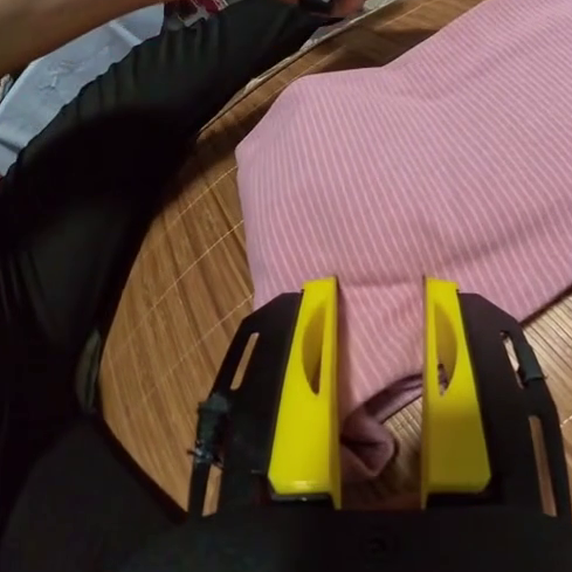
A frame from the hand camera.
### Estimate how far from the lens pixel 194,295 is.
30.6 centimetres

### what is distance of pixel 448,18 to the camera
29.3 centimetres

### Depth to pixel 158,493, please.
26.5 centimetres

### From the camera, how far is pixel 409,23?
31.7 centimetres

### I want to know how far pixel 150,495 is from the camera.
26.4 centimetres

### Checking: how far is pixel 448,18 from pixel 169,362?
49.7 centimetres

